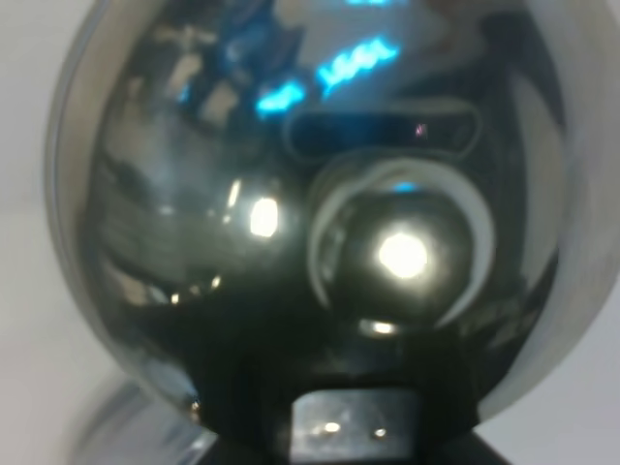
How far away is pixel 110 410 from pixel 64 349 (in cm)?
5.3

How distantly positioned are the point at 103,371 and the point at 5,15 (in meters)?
0.16

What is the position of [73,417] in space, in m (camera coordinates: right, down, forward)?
(-0.104, 0.080, 0.260)

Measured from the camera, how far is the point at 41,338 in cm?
22.4

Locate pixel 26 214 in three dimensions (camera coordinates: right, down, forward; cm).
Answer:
(-9.3, -0.6, 19.5)

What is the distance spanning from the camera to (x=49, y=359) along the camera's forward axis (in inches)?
9.16

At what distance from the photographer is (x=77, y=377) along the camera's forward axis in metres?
0.25

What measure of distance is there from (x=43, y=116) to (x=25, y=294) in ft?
0.22

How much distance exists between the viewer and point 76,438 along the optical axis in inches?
10.51

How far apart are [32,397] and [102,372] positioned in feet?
0.10

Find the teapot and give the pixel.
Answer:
(292, 214)

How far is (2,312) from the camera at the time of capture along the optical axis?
0.676 feet

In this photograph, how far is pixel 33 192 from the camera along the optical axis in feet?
0.63

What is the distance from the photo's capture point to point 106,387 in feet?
0.87

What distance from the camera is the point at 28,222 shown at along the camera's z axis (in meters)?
0.20
